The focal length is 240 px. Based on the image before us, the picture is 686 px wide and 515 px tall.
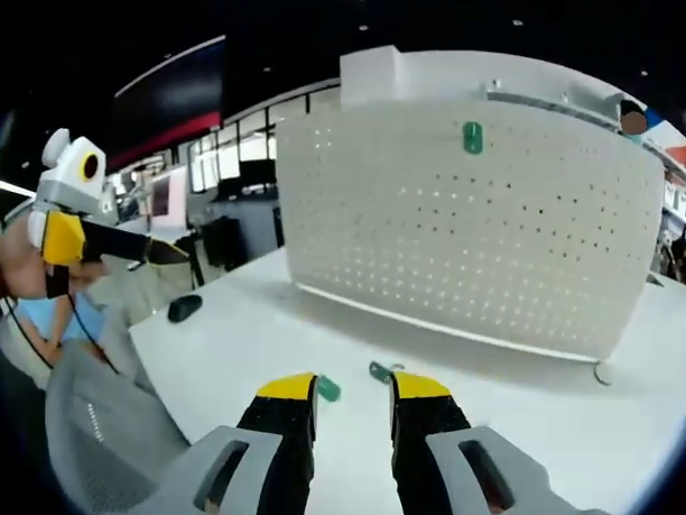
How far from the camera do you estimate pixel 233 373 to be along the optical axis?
0.307 m

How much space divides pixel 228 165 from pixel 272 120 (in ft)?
5.316

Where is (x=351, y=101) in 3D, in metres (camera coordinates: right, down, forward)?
(0.082, -1.894, 2.440)

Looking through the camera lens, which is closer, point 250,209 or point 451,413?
point 451,413

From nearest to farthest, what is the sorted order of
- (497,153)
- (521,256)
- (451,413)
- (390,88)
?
(451,413) → (497,153) → (521,256) → (390,88)

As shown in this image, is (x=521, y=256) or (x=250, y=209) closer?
(x=521, y=256)

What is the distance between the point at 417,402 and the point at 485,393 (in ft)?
0.883

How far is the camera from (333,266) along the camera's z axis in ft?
1.535

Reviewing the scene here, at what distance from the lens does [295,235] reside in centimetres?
49.8

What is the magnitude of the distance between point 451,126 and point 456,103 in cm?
3.5

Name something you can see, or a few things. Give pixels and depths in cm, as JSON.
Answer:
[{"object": "white counter", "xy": [517, 417], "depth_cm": 18.8}, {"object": "green hook", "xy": [472, 137], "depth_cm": 25.1}, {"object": "upright perforated plate", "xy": [461, 227], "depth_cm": 30.5}]

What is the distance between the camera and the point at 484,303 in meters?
0.319

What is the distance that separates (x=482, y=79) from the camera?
1735 millimetres

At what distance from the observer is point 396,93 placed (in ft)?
7.140

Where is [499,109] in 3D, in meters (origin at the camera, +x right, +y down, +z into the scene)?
(0.200, -0.195, 0.214)

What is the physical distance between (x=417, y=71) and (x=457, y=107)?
284.9 centimetres

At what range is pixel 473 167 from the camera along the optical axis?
267 mm

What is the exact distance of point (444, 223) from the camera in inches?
12.55
